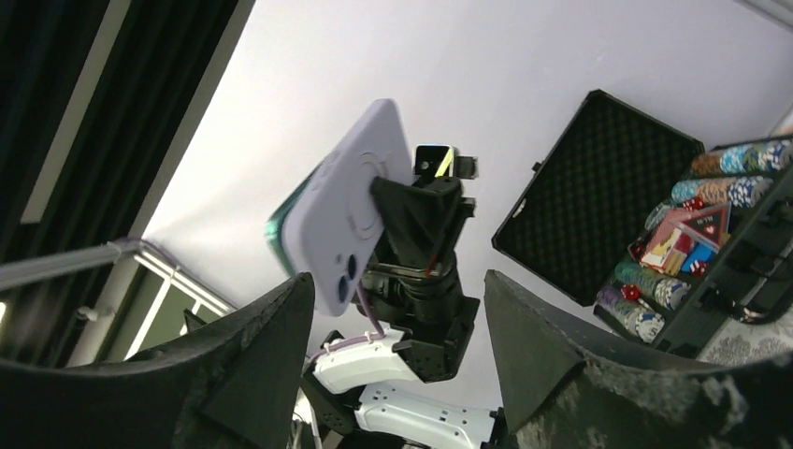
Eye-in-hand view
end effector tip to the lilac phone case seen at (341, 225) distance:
3.6 inches
